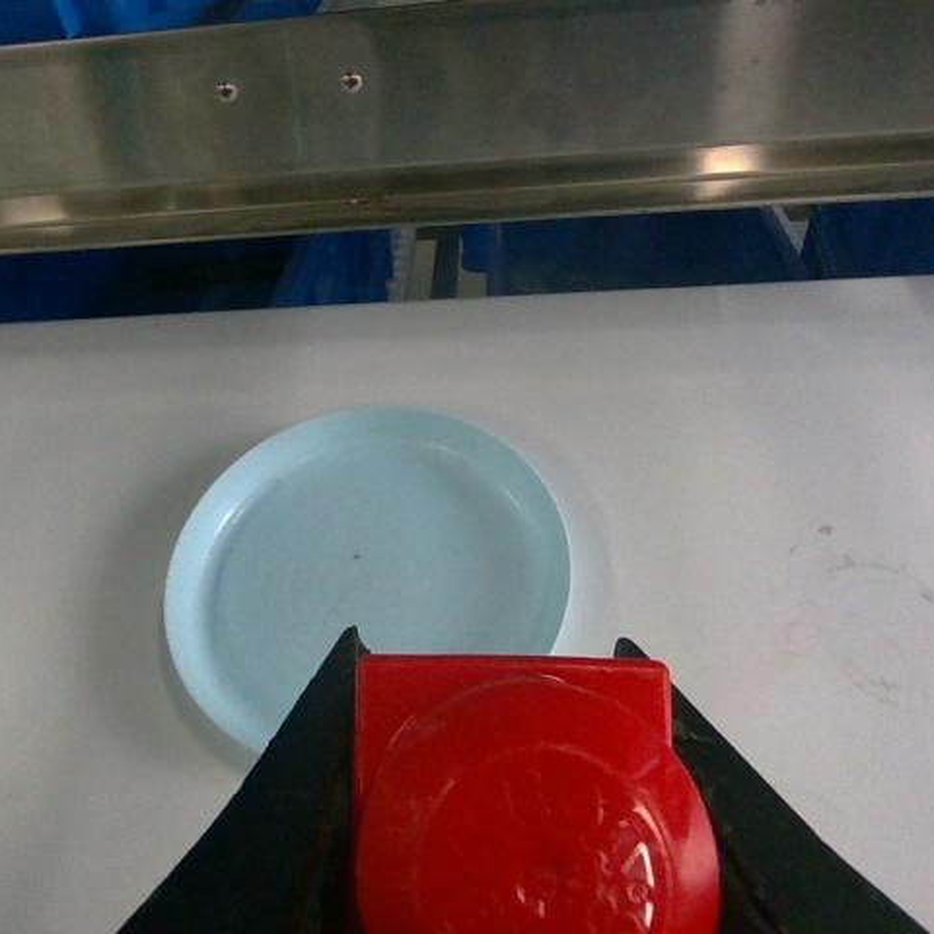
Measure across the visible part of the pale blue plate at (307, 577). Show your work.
Real size ~ 18.1 cm
Edge pixels: (164, 627), (549, 494)
Apparent size = sqrt((549 - 164)**2 + (627 - 494)**2) = 407 px
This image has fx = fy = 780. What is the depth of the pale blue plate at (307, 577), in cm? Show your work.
Depth = focal length * real size / apparent size = 780 * 18.1 / 407 = 34.7 cm
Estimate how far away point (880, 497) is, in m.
0.364
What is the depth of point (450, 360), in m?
0.443
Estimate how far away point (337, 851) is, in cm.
6.8
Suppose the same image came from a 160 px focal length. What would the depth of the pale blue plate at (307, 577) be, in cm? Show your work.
Depth = focal length * real size / apparent size = 160 * 18.1 / 407 = 7.1 cm
